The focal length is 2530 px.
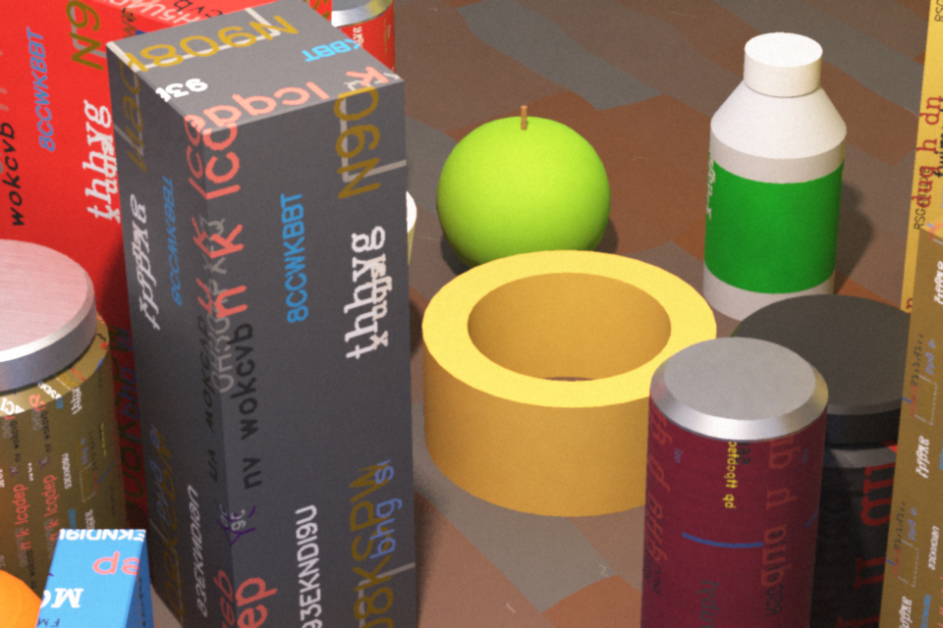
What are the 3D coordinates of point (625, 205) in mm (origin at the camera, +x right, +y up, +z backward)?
(68, 48, -1111)

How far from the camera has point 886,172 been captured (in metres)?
1.135

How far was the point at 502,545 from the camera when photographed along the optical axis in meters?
0.903

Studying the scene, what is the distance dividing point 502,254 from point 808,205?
0.124 m

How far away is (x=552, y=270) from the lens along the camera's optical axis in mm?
971

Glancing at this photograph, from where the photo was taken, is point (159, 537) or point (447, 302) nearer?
point (159, 537)

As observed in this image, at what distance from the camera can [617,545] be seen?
90.3 cm

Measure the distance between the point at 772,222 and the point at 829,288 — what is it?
5.0 cm

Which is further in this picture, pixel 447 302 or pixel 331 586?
pixel 447 302

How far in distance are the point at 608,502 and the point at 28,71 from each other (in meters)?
0.258

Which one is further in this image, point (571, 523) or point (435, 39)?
point (435, 39)

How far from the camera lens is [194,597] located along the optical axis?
2.770 ft

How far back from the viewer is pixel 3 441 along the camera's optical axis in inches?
31.45

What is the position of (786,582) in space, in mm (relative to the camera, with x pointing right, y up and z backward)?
(95, -81, -765)

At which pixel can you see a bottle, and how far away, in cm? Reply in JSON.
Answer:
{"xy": [773, 182], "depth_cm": 99.2}

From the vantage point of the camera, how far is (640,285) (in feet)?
3.155

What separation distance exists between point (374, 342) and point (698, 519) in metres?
0.117

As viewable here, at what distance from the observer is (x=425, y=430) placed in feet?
3.123
